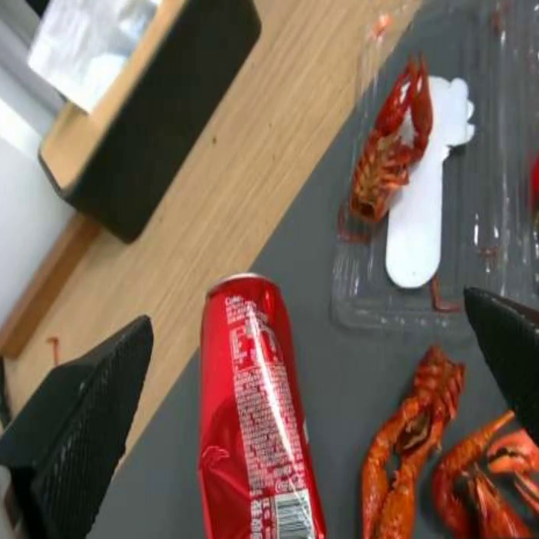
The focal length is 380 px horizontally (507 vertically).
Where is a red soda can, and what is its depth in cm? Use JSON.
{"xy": [256, 417], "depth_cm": 22.0}
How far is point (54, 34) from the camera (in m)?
0.318
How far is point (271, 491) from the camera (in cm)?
20.6
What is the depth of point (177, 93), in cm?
35.0
